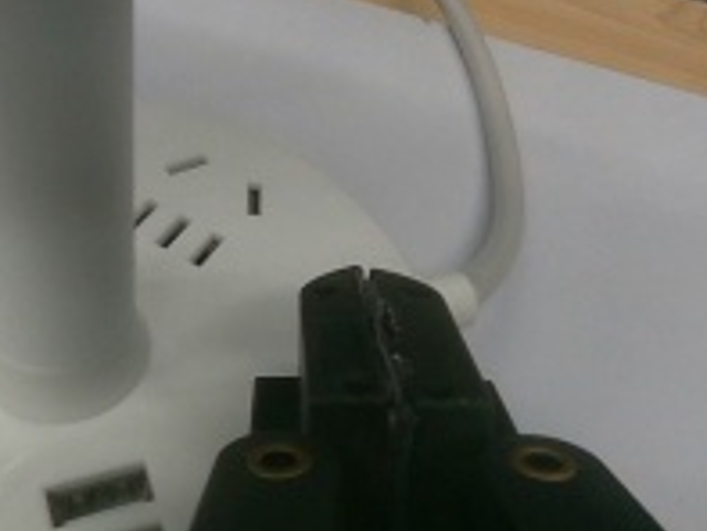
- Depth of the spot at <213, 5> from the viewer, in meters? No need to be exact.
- 0.22 meters from the camera.
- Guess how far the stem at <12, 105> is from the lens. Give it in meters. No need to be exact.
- Around 0.07 meters.
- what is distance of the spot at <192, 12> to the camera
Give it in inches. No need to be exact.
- Estimated at 9 inches.
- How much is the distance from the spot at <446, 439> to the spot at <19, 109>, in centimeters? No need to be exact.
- Close to 5 centimeters.
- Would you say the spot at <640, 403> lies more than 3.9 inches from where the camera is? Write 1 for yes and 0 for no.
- 1
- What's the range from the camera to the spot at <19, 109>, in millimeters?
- Around 66 millimeters.
